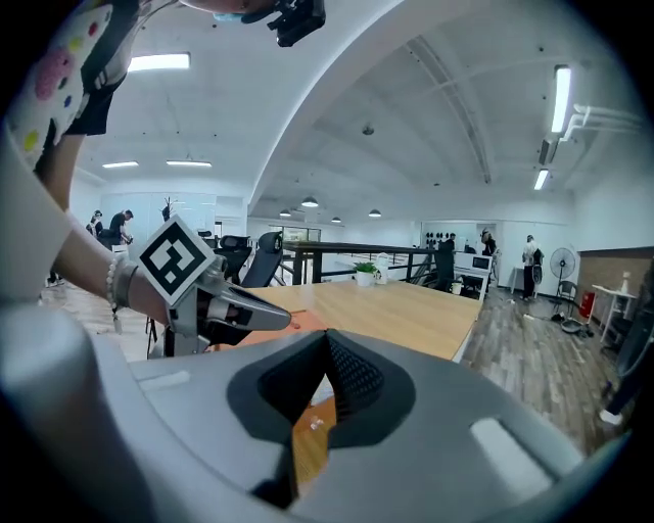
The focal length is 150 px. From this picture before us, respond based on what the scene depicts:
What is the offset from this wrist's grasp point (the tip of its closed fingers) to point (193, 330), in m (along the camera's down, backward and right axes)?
(0.024, -0.011, -0.130)

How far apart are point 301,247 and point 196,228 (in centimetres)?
490.9

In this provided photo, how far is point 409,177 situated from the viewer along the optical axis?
4.623m

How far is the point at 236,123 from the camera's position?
2.520 m

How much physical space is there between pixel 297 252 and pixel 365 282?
0.501 m

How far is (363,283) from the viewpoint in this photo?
97.7 centimetres

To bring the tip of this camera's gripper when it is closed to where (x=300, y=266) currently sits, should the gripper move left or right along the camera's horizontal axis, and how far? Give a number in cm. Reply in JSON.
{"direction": "left", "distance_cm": 18.9}

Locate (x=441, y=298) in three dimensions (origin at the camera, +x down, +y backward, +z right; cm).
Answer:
(25.7, -76.8, 66.4)

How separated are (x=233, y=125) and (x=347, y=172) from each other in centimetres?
364.4

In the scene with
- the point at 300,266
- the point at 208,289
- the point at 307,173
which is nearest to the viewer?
the point at 208,289

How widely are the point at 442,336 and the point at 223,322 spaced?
0.590 m

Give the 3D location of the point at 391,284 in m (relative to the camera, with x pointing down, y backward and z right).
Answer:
(0.215, -1.066, 0.461)

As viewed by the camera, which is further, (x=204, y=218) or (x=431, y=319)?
(x=204, y=218)

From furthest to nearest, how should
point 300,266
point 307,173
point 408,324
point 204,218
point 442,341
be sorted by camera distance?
point 307,173
point 204,218
point 300,266
point 408,324
point 442,341

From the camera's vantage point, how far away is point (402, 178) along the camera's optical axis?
479.9cm

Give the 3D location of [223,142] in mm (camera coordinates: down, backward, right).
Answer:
(-3018, -3110, -2819)

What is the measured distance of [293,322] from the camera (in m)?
0.364

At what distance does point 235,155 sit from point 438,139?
17.794ft

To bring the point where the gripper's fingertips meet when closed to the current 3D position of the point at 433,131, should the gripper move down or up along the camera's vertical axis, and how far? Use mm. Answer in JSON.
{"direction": "up", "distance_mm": 2674}

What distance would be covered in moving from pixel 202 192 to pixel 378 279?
5.712 metres

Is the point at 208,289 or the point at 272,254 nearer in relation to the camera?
the point at 208,289

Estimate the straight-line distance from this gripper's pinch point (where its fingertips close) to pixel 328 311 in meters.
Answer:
0.527

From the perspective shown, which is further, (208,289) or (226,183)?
(226,183)

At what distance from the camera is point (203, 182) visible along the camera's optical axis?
3862 millimetres

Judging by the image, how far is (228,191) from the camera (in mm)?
4344

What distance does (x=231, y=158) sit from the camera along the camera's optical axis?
3.849 meters

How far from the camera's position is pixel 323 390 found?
0.779 feet
